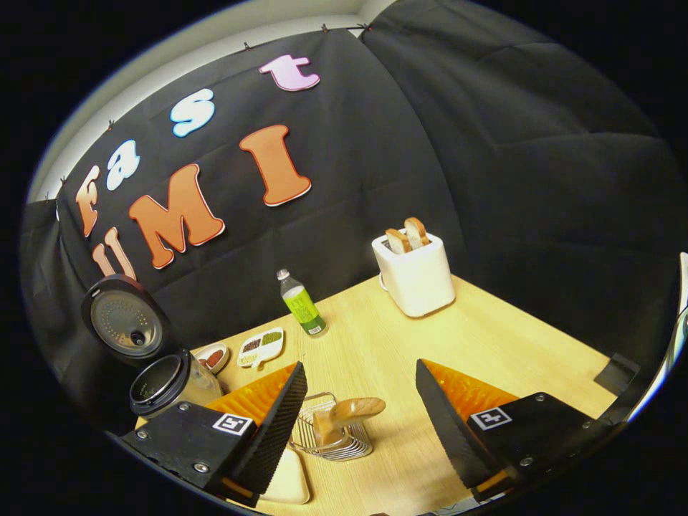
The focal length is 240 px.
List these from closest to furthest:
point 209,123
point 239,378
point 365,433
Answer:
point 365,433 → point 239,378 → point 209,123

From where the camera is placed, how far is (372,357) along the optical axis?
40.0 cm

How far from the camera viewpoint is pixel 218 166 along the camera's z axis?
2.058 ft

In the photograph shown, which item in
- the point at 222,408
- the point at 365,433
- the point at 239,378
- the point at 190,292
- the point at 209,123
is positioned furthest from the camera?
the point at 190,292

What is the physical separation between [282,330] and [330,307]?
16.9 centimetres

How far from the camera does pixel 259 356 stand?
533 millimetres

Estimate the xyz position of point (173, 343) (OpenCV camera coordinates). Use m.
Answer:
(-0.809, 0.442, 0.782)

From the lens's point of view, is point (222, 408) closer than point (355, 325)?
Yes

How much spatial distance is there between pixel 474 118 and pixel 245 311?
3.554 ft

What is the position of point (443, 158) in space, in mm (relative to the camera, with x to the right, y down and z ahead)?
(350, -412, 701)

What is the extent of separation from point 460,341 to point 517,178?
544mm

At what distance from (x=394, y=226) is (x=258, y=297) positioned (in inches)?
22.08

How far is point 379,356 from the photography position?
1.286 feet

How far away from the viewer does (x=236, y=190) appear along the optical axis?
0.664m

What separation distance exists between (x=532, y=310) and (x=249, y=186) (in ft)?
3.558

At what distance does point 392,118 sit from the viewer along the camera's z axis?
0.665 m

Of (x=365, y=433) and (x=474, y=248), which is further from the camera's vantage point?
(x=474, y=248)

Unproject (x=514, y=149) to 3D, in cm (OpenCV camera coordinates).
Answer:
(47.1, -35.3, 44.1)

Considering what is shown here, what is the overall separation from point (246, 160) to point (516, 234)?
2.973 ft

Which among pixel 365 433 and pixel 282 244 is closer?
pixel 365 433

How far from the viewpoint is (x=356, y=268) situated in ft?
2.639

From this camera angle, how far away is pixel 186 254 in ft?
2.258

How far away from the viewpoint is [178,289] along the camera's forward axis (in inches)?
28.23
